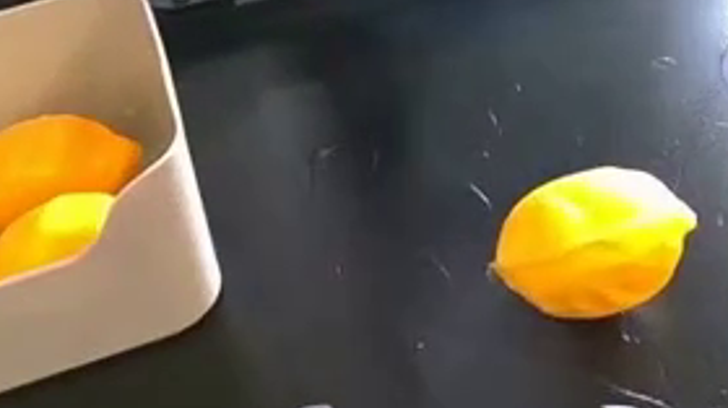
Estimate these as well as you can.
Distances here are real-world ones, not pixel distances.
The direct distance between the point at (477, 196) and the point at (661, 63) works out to 12.9 centimeters.
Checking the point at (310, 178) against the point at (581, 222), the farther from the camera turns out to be the point at (310, 178).
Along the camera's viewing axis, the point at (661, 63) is 41.7 centimeters out.
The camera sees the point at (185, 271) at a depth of 31.3 centimeters.
